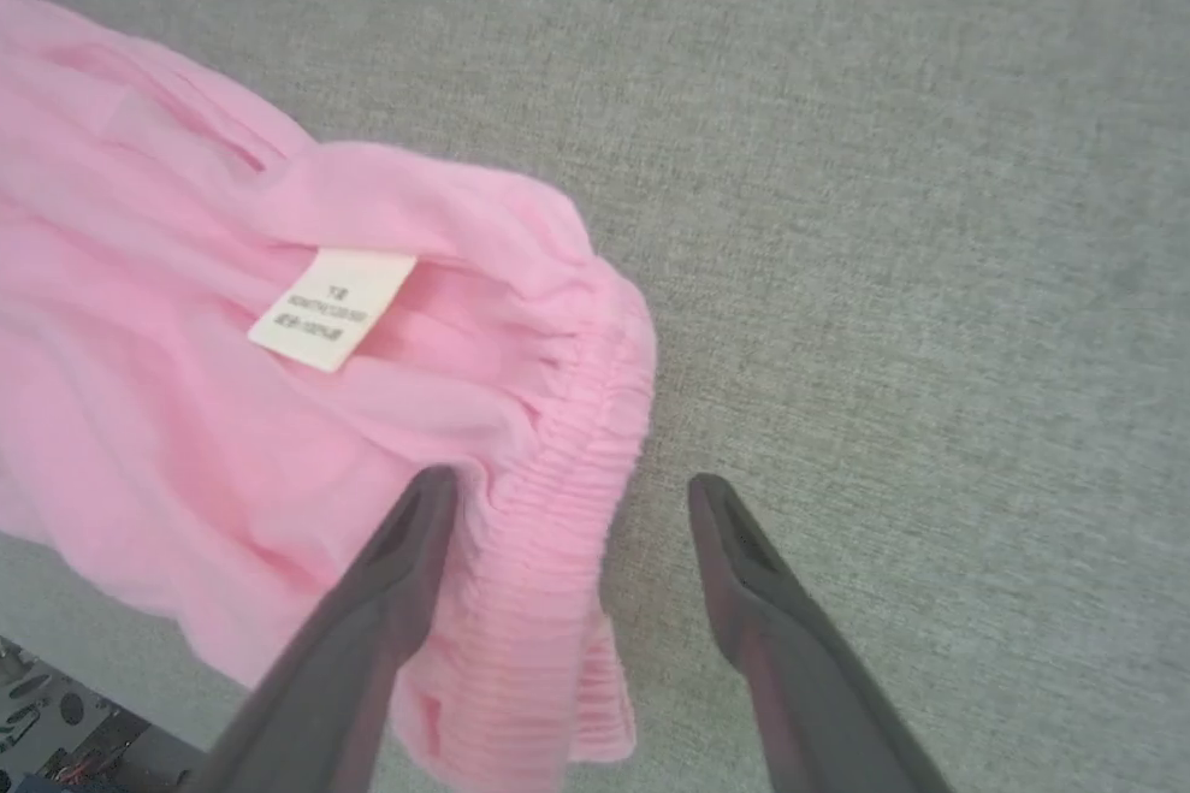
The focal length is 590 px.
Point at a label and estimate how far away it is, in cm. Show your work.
Pixel: (331, 308)
Opposite edges: (287, 356), (376, 252)
Size in the image = √((376 − 287)² + (356 − 252)²) = 137 px
Real size ≈ 3.1 cm
Distance = focal length × real size / size in the image = 590 × 3.1 / 137 = 13.4 cm
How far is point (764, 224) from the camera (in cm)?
13.1
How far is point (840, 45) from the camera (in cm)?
12.6
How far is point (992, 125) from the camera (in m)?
0.118
